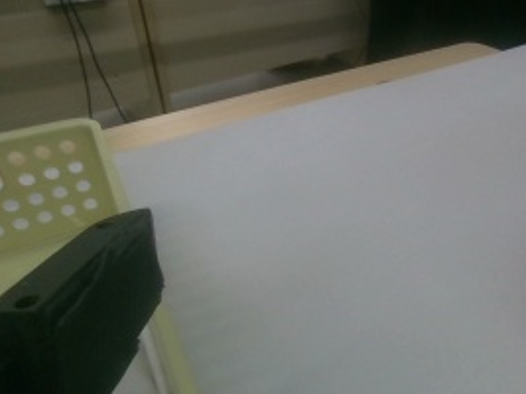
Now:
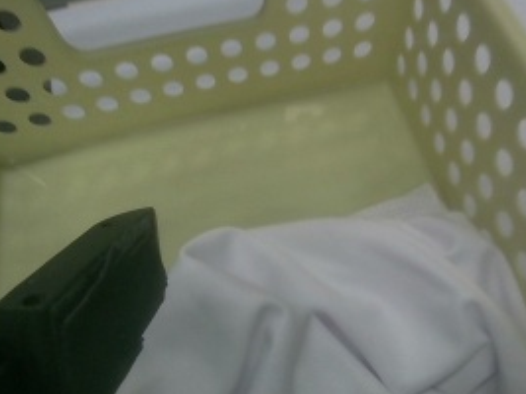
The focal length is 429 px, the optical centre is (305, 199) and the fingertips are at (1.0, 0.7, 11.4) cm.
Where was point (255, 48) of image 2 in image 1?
[4, 211]
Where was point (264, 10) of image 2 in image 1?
[5, 186]
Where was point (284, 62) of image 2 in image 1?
[31, 218]
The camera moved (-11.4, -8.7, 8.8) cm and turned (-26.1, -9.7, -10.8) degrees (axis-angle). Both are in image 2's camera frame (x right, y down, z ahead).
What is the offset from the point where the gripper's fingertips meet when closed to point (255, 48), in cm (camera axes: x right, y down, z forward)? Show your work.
Same point in image 1: (4, 211)
Lens distortion: small
With the camera's turn undone = (4, 211) rotated by (26.1, 9.7, 10.8) degrees = (95, -40)
Disparity in x = 95 − 255 = -160 px
Pixels from centre = 95 − 305 = -210 px
Depth = (focal length × move right − pixels from centre × move ahead) / disparity = (429 × (-11.4) − (-210) × 8.8) / (-160) = (-4890.6 − (-1848)) / (-160) = -3042.6 / (-160) = 19.0 cm
Right of the camera = (x − centre x) × depth / focal length = (255 − 305) × 19.0 / 429 = -2.2 cm
Down from the camera = (y − centre y) × depth / focal length = (48 − 199) × 19.0 / 429 = -6.7 cm
From the fingertips = (right, down, depth) − fingertips = (-2.2, -6.7, 19.0) − (1.0, 0.7, 11.4) = (-3.2, -7.4, 7.6) cm
If I closed now, would that point be between the fingertips? no
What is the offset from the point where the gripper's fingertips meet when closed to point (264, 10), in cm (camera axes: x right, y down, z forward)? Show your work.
Same point in image 1: (5, 186)
Lens distortion: small
With the camera's turn undone = (5, 186) rotated by (26.1, 9.7, 10.8) degrees = (94, -70)
Disparity in x = 94 − 264 = -170 px
Pixels from centre = 94 − 305 = -211 px
Depth = (focal length × move right − pixels from centre × move ahead) / disparity = (429 × (-11.4) − (-211) × 8.8) / (-170) = (-4890.6 − (-1856.8)) / (-170) = -3033.8 / (-170) = 17.8 cm
Right of the camera = (x − centre x) × depth / focal length = (264 − 305) × 17.8 / 429 = -1.7 cm
Down from the camera = (y − centre y) × depth / focal length = (10 − 199) × 17.8 / 429 = -7.8 cm
From the fingertips = (right, down, depth) − fingertips = (-1.7, -7.8, 17.8) − (1.0, 0.7, 11.4) = (-2.7, -8.5, 6.4) cm
If I closed now, would that point be between the fingertips? no
